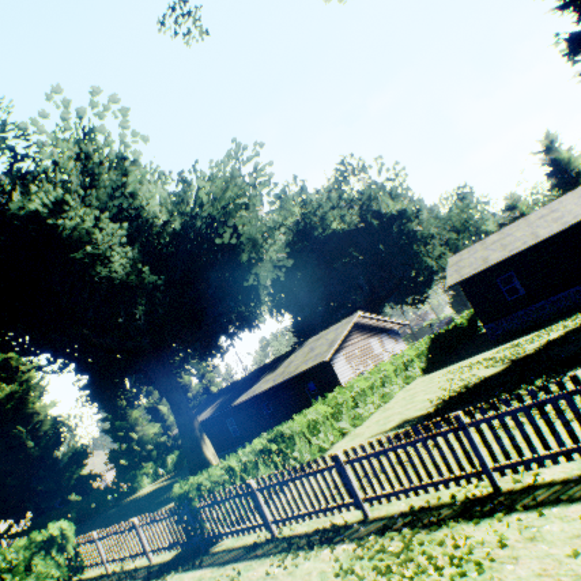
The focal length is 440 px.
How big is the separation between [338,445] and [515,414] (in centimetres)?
1125

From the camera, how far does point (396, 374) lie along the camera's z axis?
26855mm

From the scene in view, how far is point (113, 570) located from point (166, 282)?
747 inches

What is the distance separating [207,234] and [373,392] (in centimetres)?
1293

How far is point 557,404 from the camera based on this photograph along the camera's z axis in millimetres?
7040

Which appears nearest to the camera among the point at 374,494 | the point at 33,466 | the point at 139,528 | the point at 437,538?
the point at 437,538

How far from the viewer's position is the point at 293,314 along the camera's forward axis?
56794mm

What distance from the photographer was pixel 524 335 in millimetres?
26085

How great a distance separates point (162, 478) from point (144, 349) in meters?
19.4

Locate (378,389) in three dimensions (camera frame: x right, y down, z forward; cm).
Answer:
(445, 523, 2273)

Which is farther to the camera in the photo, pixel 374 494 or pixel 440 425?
pixel 374 494

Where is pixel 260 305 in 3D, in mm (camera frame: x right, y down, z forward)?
(-2212, 1156, 30279)

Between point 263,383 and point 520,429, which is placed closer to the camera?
point 520,429

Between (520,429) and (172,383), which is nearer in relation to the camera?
(520,429)

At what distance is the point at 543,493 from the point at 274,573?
184 inches

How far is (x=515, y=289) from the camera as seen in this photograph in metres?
39.2

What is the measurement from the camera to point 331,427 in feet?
58.2

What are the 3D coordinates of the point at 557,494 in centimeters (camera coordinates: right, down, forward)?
(379, 297, 645)

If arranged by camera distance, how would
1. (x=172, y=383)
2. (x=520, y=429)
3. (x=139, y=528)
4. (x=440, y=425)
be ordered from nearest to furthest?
(x=520, y=429)
(x=440, y=425)
(x=139, y=528)
(x=172, y=383)

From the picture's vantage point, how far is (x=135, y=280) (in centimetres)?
2333

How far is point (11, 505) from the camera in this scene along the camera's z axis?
37.0 metres

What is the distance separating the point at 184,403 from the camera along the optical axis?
1229 inches

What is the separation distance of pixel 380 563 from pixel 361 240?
41893 mm
